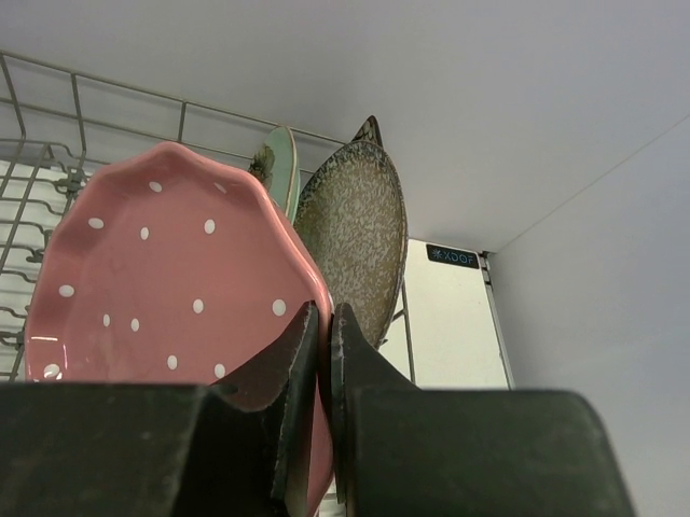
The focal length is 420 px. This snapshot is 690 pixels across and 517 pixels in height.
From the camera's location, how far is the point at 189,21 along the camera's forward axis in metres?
0.392

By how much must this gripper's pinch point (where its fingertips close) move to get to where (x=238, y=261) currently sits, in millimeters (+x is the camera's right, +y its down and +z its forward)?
(-37, -18, 20)

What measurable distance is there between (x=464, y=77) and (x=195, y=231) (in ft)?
1.303

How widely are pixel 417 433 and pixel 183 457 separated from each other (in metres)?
0.018

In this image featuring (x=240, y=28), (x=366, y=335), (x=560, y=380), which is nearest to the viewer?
(x=366, y=335)

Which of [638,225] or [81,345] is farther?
[638,225]

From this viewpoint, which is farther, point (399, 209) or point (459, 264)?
point (459, 264)

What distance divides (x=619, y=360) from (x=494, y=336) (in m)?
0.188

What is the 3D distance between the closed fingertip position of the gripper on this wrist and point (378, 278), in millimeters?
193

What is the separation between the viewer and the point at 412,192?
63.8 centimetres

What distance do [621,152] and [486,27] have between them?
0.981 ft

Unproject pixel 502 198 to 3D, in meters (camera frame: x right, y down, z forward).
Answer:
(0.247, -0.104, 0.661)

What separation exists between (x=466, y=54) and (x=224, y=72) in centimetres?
25.5

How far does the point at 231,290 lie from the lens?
0.171 meters

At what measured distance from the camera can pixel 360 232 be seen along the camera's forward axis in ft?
1.266

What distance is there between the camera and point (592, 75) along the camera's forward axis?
470 millimetres

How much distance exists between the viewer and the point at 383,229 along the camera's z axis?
352mm

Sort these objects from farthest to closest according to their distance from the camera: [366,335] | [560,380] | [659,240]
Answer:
[560,380] → [659,240] → [366,335]

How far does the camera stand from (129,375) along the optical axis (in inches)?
7.82

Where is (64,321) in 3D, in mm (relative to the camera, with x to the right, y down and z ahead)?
(-150, 30, 223)

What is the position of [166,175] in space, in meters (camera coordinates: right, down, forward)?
(-0.079, -0.040, 0.185)

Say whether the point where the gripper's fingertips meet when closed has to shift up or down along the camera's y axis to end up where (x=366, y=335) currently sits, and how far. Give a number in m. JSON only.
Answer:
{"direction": "down", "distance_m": 0.039}

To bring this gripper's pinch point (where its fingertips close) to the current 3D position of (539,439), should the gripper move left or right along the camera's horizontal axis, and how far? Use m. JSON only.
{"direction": "right", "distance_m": 0.022}

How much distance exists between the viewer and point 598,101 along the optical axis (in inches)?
19.71

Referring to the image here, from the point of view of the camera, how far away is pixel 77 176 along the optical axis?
0.502 meters

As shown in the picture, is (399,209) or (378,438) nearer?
(378,438)

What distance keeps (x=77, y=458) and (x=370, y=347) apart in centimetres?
7.4
